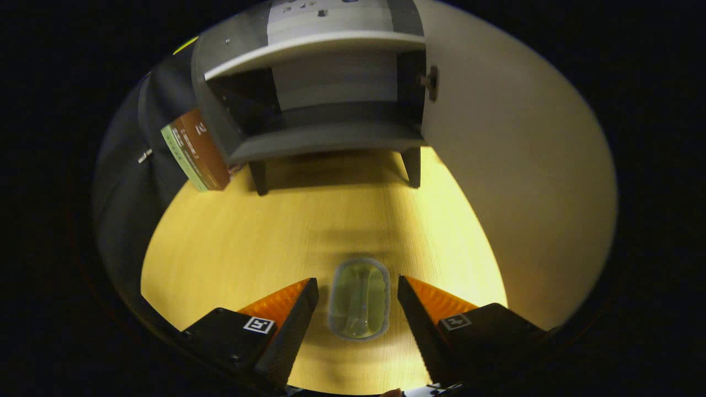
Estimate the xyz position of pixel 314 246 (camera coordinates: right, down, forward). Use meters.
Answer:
(-0.065, 0.071, 0.265)

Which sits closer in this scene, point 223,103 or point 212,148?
point 223,103

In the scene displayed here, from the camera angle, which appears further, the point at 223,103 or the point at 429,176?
the point at 429,176

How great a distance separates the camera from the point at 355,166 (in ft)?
1.267

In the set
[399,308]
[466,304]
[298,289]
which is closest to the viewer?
[466,304]

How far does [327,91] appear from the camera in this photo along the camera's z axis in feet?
1.222

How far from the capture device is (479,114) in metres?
0.101

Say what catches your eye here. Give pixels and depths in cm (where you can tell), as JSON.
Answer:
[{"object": "small clear container", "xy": [359, 299]}, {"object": "open cabinet", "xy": [325, 138], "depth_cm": 25.1}, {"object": "wooden table", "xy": [231, 242], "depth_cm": 27.4}]

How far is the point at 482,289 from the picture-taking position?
18.6 centimetres

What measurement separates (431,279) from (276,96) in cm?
57.5

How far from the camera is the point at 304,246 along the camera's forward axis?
265 millimetres

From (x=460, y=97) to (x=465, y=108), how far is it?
0.015 metres

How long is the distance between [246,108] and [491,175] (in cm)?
42.6

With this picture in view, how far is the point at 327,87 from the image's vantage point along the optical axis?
36.3 centimetres

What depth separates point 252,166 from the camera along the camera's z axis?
0.307m

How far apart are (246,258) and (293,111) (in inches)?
15.53

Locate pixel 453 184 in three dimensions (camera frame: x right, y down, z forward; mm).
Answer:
(196, -50, 331)

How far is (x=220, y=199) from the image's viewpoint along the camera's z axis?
357 millimetres
